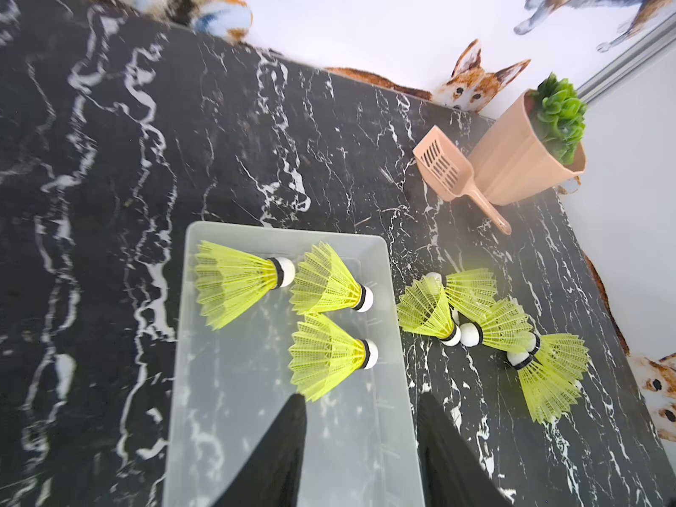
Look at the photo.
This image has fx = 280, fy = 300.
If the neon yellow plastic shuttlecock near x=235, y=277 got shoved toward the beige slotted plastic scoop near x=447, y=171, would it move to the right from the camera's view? yes
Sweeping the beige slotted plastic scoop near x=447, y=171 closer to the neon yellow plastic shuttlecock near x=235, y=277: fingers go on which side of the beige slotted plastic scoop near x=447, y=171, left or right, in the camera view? right
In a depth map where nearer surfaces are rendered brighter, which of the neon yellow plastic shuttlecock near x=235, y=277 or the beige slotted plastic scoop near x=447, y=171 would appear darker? the beige slotted plastic scoop
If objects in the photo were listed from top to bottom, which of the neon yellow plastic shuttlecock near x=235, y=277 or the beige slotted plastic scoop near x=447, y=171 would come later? the neon yellow plastic shuttlecock
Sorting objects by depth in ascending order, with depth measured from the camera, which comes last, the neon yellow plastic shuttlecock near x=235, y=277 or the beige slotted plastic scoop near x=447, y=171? the beige slotted plastic scoop
